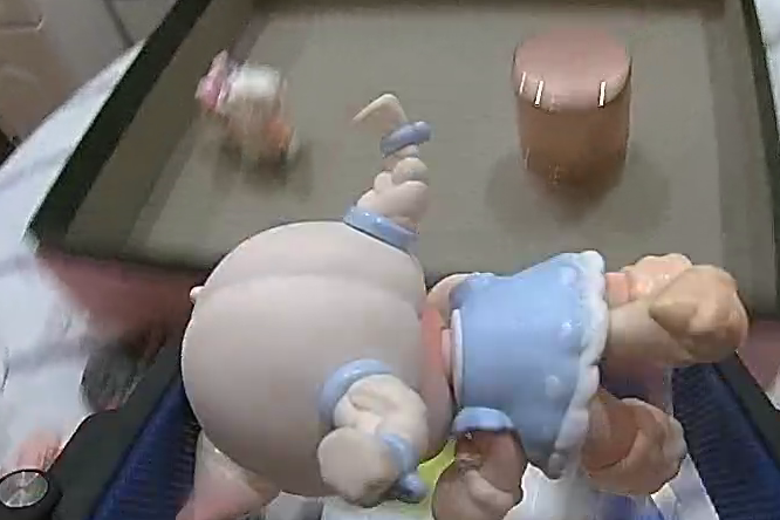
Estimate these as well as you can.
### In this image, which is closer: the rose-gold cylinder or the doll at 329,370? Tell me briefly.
The doll, I think.

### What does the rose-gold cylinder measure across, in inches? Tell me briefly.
About 1.7 inches.

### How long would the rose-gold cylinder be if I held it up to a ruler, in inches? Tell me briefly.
Maybe 2.5 inches.

